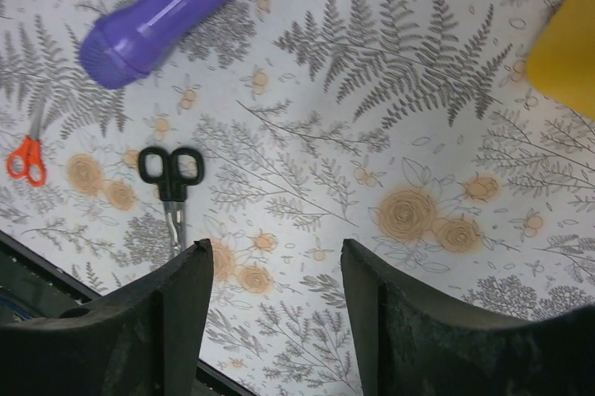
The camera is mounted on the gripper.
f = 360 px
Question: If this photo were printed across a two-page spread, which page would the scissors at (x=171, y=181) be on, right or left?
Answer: left

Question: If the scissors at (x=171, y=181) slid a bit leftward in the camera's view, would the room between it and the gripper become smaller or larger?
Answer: larger

